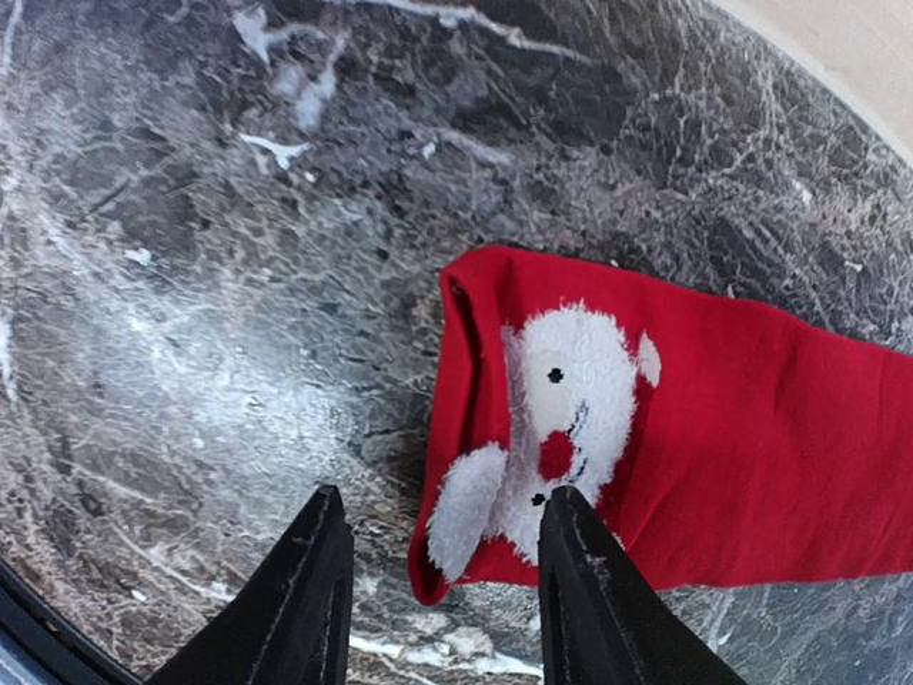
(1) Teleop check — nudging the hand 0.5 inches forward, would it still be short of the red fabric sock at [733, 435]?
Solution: Yes
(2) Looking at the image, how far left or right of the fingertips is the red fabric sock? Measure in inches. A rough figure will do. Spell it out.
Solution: Right: three inches
